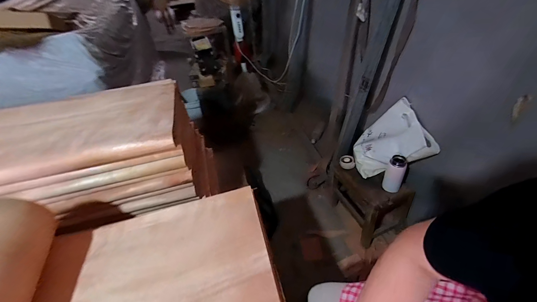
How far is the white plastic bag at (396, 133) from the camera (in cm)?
98.5
